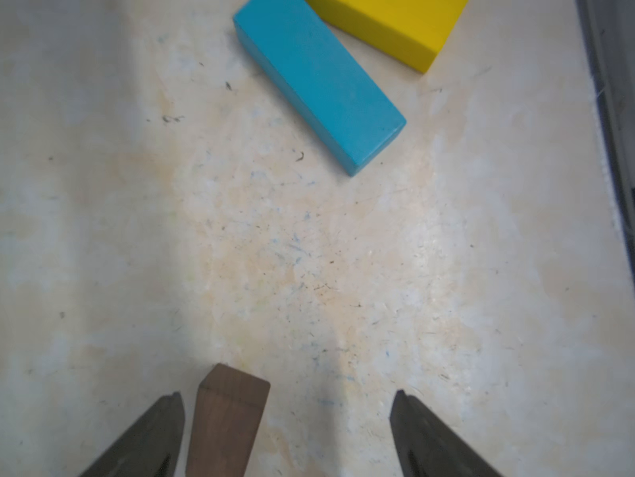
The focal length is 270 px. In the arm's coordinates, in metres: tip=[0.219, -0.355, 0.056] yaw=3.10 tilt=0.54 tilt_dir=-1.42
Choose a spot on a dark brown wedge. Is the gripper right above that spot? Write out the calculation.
Dark brown wedge: pixel (227, 426)
Spot straight below the gripper: (287, 369)
Offset right in the picture ≈ -0.021 m
Offset up in the picture ≈ -0.013 m
Picture right, in the arm's axes = (cos(yaw), sin(yaw)) = (cos(3.10), sin(3.10)) = (-0.999, 0.042)
Picture up, in the arm's axes = (-sin(yaw), cos(yaw)) = (-0.042, -0.999)
Move = offset right · picture right + offset up · picture up = -0.021 · (-0.999, 0.042) + (-0.013) · (-0.042, -0.999) = (0.022, 0.012) m
Goal = tip + move = (0.219, -0.355) + (0.022, 0.012) = (0.241, -0.343) m
Length of the move = √(0.022² + 0.012²) = 0.025 m
Lined up (within 0.02 m)? 0.025 ≥ 0.02, so no
